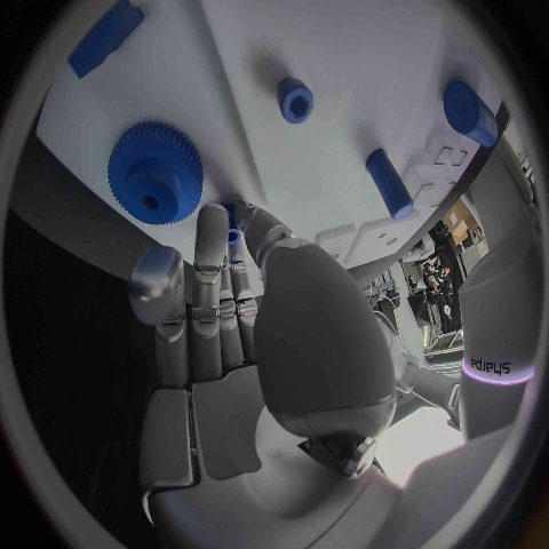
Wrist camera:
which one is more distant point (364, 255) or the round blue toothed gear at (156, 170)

point (364, 255)

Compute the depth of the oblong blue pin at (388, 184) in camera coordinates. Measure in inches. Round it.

3

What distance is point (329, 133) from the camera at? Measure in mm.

67

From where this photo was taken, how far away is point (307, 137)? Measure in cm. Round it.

7

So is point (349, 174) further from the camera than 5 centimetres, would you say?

Yep.

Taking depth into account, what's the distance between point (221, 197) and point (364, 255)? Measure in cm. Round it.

26

